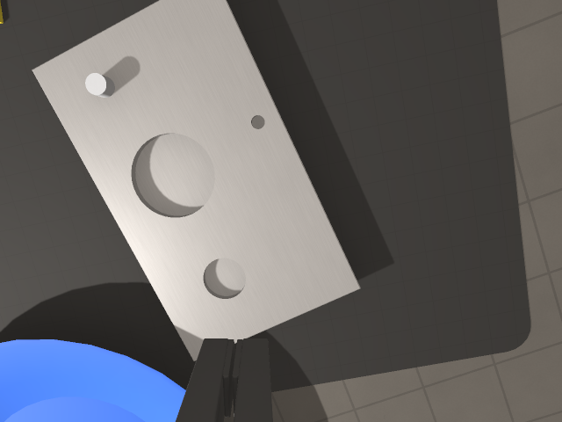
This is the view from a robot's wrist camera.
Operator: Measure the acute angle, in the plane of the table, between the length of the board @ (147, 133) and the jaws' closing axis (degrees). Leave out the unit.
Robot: 64
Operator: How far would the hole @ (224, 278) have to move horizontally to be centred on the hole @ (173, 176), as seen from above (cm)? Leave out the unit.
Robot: 5.9
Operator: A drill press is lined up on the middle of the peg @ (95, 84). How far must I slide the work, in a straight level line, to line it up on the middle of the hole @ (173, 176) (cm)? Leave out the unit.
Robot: 5.4
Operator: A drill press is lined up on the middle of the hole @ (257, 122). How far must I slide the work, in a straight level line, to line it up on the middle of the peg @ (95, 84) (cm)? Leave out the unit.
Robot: 7.7
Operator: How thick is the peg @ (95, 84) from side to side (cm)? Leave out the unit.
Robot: 1.0
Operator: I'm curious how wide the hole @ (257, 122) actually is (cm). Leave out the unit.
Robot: 0.7
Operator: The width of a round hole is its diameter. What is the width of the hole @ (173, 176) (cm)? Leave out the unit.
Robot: 4.3
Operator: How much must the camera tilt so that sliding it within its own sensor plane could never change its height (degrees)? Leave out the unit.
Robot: 10
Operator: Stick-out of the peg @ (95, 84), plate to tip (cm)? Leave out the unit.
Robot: 0.8
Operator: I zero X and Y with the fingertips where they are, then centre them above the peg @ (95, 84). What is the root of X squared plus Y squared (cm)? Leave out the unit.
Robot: 11.7
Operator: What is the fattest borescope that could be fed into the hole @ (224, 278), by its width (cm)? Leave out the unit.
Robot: 2.3
